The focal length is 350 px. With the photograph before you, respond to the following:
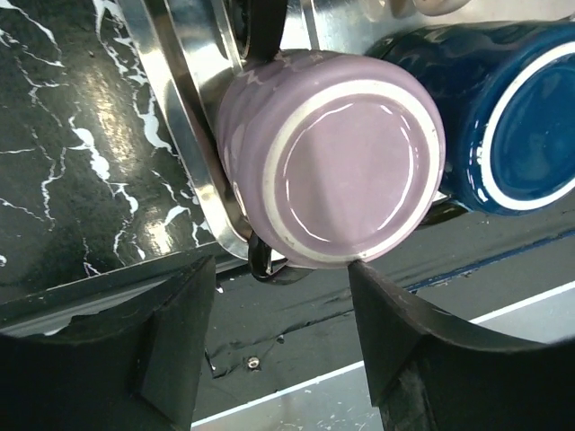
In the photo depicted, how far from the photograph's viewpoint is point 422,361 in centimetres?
7.2

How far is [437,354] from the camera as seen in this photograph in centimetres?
6.5

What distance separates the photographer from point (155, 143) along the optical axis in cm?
18.8

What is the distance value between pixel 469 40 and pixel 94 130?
0.602ft

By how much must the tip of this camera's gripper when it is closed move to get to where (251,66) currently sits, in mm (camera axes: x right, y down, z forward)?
(-15, -89, 11)

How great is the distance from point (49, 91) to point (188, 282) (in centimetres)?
13.0

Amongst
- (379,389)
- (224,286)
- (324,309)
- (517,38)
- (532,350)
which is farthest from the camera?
(324,309)

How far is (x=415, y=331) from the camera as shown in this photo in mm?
75

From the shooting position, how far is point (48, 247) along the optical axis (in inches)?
7.72

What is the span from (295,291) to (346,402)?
5.67 inches

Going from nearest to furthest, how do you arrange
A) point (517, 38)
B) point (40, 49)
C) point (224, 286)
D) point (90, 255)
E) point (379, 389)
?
point (379, 389)
point (517, 38)
point (40, 49)
point (90, 255)
point (224, 286)

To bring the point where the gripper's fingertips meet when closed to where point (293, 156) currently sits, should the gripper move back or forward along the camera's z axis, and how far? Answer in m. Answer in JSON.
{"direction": "back", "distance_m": 0.030}

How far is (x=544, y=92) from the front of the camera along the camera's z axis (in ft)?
0.445

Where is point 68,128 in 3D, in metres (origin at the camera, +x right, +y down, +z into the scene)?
(-0.111, -0.045, 0.174)

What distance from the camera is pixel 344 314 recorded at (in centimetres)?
27.1

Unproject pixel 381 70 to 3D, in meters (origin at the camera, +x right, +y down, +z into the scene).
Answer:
(0.031, -0.049, 0.115)

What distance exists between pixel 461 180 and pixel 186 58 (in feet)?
0.469

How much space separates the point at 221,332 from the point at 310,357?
0.257ft

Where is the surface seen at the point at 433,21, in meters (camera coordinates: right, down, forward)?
(0.083, -0.113, 0.198)

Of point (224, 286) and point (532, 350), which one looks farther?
point (224, 286)

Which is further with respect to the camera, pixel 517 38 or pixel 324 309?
pixel 324 309

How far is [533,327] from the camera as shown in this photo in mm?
346

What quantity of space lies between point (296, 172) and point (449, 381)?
8.0cm

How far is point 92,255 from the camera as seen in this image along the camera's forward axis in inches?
8.06

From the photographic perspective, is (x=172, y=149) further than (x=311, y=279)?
No

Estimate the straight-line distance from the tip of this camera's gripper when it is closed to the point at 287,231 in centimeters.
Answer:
2.4

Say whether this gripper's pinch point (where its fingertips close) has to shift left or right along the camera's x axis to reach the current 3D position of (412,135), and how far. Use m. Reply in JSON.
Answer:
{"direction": "right", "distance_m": 0.047}
